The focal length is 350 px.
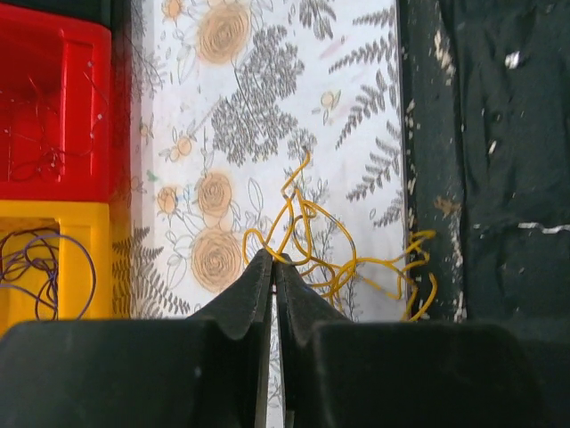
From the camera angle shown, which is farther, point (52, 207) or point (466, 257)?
point (52, 207)

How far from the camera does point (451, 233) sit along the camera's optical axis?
0.168 meters

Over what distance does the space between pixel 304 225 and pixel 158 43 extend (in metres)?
0.176

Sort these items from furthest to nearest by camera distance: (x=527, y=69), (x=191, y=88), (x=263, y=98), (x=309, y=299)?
1. (x=191, y=88)
2. (x=263, y=98)
3. (x=527, y=69)
4. (x=309, y=299)

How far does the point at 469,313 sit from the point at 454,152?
77mm

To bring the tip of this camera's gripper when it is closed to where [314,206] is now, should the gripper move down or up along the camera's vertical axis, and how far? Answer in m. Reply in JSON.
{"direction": "up", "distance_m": 0.024}

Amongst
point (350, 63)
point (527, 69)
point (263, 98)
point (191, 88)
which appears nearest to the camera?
point (527, 69)

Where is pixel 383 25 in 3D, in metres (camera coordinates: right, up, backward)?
(0.055, 0.100, -0.181)

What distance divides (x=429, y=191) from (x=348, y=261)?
53mm

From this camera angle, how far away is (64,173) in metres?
0.220

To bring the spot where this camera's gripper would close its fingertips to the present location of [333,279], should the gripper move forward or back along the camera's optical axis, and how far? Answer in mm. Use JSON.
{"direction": "forward", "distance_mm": 35}

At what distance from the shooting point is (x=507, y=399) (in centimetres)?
3.0

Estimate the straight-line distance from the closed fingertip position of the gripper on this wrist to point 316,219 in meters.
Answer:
0.051

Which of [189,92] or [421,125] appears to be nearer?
[421,125]

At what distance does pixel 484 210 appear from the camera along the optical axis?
161 mm

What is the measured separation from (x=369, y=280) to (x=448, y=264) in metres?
0.038

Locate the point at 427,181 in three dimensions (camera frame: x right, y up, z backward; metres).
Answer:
(0.074, 0.018, -0.172)

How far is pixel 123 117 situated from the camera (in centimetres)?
26.5

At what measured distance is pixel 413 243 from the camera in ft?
0.568

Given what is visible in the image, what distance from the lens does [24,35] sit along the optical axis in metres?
0.227

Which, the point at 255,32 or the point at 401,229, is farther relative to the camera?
the point at 255,32

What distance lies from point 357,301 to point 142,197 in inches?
6.55

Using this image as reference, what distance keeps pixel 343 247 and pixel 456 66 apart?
0.346ft

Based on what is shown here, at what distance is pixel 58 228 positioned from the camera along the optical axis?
287 mm

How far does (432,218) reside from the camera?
0.171 m

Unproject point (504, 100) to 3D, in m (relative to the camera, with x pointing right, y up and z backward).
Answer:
(0.104, 0.054, -0.159)

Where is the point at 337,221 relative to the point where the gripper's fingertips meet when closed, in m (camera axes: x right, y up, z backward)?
(0.033, 0.016, -0.037)
